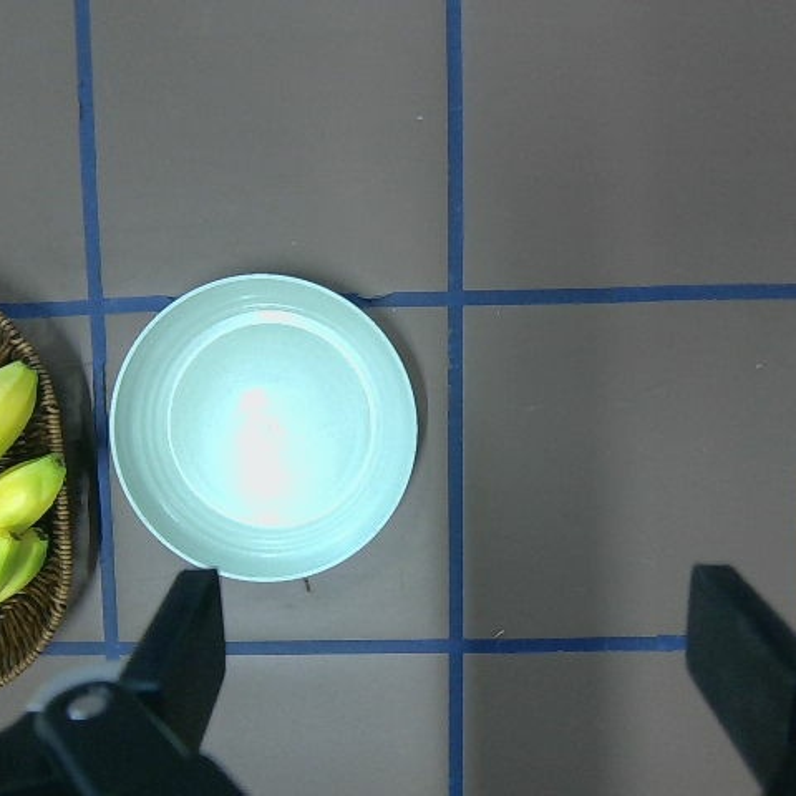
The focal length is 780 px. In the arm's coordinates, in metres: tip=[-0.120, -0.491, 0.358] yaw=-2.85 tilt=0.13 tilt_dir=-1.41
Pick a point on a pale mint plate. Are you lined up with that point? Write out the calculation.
Pale mint plate: at (264, 418)
Where the gripper would land: (420, 412)
Offset right in the picture ≈ -0.104 m
Offset up in the picture ≈ -0.002 m
Picture right, in the arm's axes = (cos(yaw), sin(yaw)) = (cos(-2.85), sin(-2.85)) = (-0.958, -0.287)
Picture up, in the arm's axes = (-sin(yaw), cos(yaw)) = (0.287, -0.958)
Move = offset right · picture right + offset up · picture up = -0.104 · (-0.958, -0.287) + (-0.002) · (0.287, -0.958) = (0.099, 0.032) m
New position = tip + move = (-0.120, -0.491) + (0.099, 0.032) = (-0.021, -0.459) m
Length of the move = √(0.099² + 0.032²) = 0.104 m
Lined up (within 0.02 m)? 0.104 ≥ 0.02, so no
